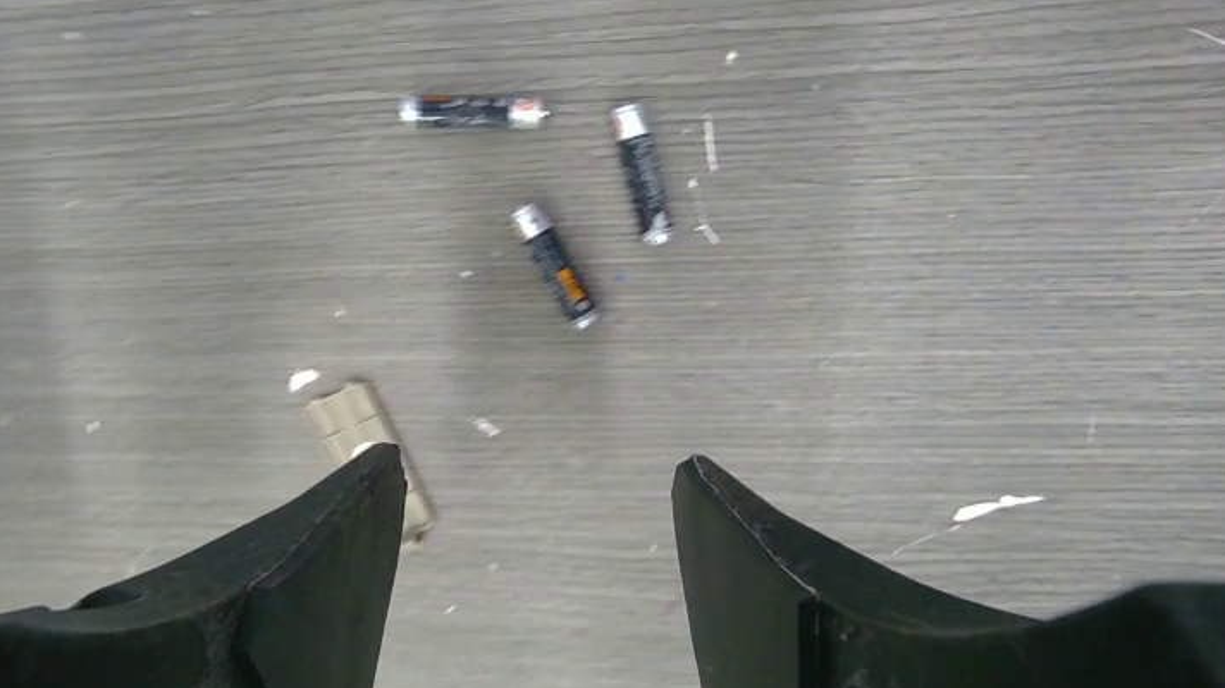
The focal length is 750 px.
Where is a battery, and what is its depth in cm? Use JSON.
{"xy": [529, 217], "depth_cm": 22.7}
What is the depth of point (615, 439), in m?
0.248
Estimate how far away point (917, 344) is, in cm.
23.1
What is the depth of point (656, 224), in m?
0.222
